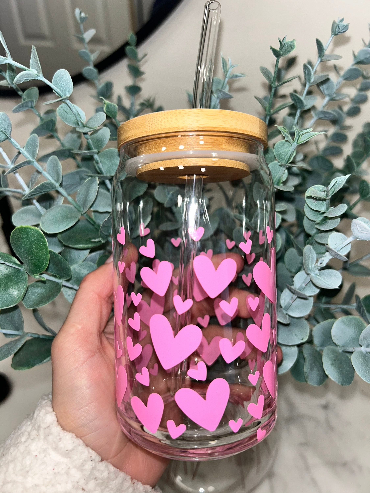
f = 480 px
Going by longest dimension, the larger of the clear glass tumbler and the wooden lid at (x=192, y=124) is the clear glass tumbler.
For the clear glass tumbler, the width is 7 cm.
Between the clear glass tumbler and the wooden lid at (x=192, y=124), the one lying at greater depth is the clear glass tumbler.
